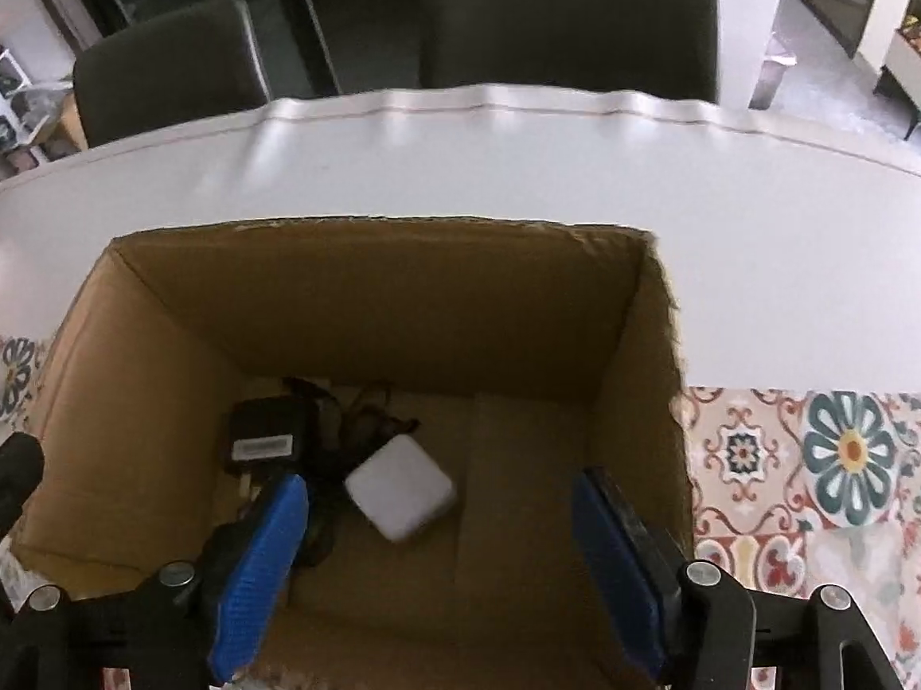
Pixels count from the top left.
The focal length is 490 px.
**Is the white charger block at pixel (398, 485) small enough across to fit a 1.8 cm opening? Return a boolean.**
False

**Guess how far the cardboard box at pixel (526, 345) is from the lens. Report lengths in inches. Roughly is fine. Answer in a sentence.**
The camera sees the cardboard box at pixel (526, 345) at a depth of 8 in.

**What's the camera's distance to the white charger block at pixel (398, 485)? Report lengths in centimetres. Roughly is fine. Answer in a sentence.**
Relative to the camera, the white charger block at pixel (398, 485) sits at a depth of 24 cm.

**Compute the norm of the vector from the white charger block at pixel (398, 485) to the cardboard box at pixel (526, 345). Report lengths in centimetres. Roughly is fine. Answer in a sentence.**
Between the white charger block at pixel (398, 485) and the cardboard box at pixel (526, 345), the distance is 9 cm.

